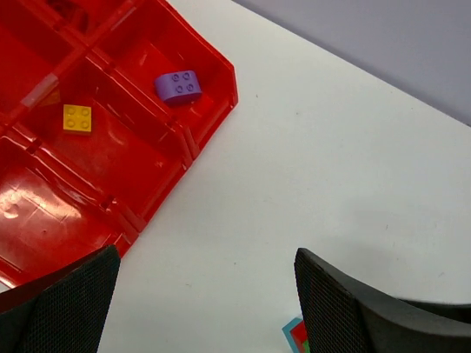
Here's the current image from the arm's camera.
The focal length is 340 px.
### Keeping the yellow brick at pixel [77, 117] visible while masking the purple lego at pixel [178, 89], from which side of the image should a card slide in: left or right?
Right.

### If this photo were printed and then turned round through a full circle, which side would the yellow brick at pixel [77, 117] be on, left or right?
Left.

